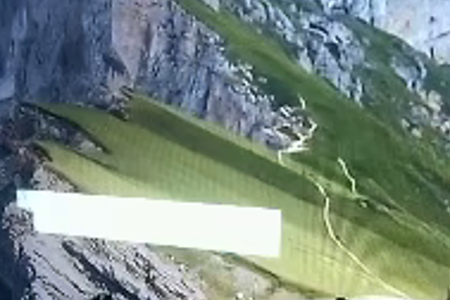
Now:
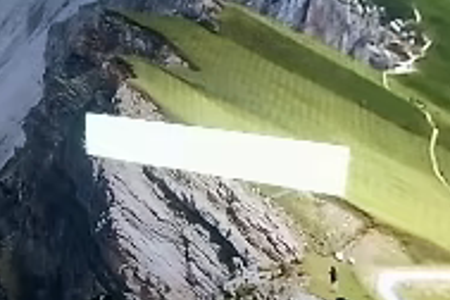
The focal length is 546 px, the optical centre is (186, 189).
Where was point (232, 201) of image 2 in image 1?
[149, 269]
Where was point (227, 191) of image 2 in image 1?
[144, 261]
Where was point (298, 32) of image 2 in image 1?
[201, 118]
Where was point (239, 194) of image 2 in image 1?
[155, 262]
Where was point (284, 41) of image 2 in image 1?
[188, 127]
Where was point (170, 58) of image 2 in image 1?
[84, 143]
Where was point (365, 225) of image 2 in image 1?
[272, 284]
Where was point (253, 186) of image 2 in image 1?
[168, 255]
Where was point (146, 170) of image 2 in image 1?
[65, 245]
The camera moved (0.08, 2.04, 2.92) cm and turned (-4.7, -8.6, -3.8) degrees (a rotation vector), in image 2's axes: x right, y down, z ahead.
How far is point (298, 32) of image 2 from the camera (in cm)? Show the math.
Same point in image 1: (201, 118)
Lens distortion: small
With the camera's turn undone = (201, 118) rotated by (4.7, 8.6, 3.8) degrees = (291, 74)
Shift in y = 74 - 32 = 42 px
Pixels from centre = 74 - 189 = -115 px
Depth = (focal length × move down - pixels from centre × move ahead) / shift = (546 × 2.04 - (-115) × 2.92) / 42 = (1113.84 - (-335.8)) / 42 = 1449.64 / 42 = 34.5 cm
